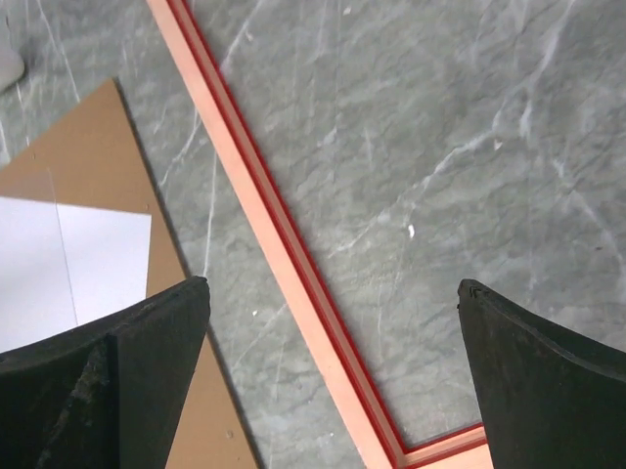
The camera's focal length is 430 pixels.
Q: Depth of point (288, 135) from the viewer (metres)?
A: Around 0.301 metres
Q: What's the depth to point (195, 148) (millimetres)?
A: Around 337 millimetres
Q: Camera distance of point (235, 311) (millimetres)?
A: Around 322 millimetres
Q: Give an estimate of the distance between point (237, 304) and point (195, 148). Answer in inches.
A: Around 4.9 inches
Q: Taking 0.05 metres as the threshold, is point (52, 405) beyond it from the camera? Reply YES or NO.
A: YES
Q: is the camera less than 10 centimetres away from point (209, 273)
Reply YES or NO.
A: NO
